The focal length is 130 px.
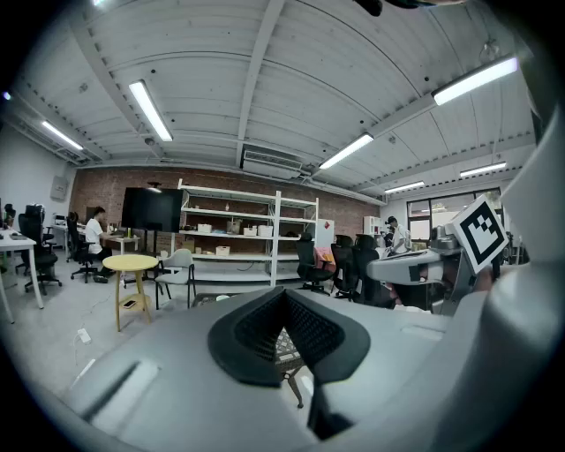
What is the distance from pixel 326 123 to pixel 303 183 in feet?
5.838

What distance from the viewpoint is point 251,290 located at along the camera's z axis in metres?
2.326

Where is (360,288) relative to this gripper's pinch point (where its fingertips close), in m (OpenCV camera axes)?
(0.904, 0.687, 1.205)

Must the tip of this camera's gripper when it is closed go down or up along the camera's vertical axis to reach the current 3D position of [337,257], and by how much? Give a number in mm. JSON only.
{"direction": "down", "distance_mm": 456}

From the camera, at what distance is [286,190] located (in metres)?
3.490

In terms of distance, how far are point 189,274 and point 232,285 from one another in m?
1.173

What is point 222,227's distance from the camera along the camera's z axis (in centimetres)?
288.1

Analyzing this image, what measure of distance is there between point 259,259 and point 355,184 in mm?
3877

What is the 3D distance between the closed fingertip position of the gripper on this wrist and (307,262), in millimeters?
2389

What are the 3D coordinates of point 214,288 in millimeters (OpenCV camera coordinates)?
(-1211, 1180, 2161)

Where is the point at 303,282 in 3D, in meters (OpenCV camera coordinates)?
(0.504, 1.331, 2.886)

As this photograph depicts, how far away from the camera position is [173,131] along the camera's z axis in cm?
174.8

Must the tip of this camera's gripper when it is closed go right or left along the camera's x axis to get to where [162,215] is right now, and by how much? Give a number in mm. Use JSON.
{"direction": "left", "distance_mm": 1885}

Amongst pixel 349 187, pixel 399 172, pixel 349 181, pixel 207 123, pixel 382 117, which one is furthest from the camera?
pixel 349 187

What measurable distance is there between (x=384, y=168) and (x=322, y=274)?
306.9 centimetres

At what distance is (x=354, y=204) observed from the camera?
437.4 centimetres

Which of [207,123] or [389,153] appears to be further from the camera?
[389,153]

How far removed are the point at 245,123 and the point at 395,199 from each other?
5748mm

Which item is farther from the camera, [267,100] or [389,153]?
[389,153]

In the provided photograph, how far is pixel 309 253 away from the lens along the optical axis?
2479 mm

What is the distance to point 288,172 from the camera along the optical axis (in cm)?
300.4

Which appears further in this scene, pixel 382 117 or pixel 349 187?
pixel 349 187

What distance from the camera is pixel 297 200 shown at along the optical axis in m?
2.881

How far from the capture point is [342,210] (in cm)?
415.8

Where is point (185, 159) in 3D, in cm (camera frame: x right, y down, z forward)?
(-240.1, -163.3, 275.2)

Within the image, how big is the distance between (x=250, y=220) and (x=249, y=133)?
1852 mm

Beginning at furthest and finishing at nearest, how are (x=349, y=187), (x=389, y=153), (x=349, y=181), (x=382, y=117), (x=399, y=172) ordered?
1. (x=349, y=187)
2. (x=349, y=181)
3. (x=399, y=172)
4. (x=389, y=153)
5. (x=382, y=117)
